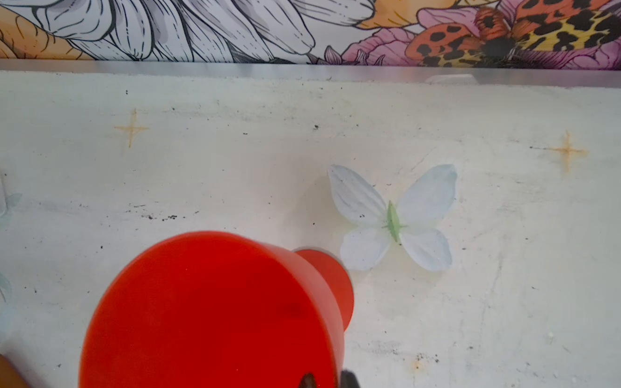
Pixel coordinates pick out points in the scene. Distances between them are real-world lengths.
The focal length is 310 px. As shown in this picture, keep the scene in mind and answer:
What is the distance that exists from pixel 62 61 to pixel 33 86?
0.114 ft

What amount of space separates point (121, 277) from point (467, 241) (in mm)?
229

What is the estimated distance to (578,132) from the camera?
23.8 centimetres

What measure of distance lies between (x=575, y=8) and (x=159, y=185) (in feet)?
1.126

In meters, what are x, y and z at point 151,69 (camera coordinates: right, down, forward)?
(-0.151, -0.110, 0.315)

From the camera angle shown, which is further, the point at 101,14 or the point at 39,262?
the point at 39,262

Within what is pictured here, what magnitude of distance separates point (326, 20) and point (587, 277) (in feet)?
0.880

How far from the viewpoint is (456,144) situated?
253mm

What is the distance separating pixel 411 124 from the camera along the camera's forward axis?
10.28 inches

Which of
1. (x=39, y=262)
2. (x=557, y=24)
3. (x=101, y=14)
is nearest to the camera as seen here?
(x=557, y=24)

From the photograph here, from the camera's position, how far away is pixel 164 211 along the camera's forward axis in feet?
0.937

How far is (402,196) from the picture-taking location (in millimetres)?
253

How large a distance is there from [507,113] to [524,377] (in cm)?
18.9

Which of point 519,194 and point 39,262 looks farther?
point 39,262

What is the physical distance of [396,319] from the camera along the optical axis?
238mm

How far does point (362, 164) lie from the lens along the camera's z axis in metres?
0.263

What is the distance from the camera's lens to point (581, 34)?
0.750 feet

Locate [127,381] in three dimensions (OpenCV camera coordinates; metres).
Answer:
(-0.062, 0.059, 0.108)

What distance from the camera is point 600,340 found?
213mm

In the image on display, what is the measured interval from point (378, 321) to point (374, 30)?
8.45 inches

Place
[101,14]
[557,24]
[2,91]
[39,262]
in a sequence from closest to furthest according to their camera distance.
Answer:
[557,24] → [101,14] → [39,262] → [2,91]

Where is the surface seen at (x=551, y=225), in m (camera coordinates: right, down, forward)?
(0.186, 0.023, 0.231)

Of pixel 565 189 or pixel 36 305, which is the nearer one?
pixel 565 189
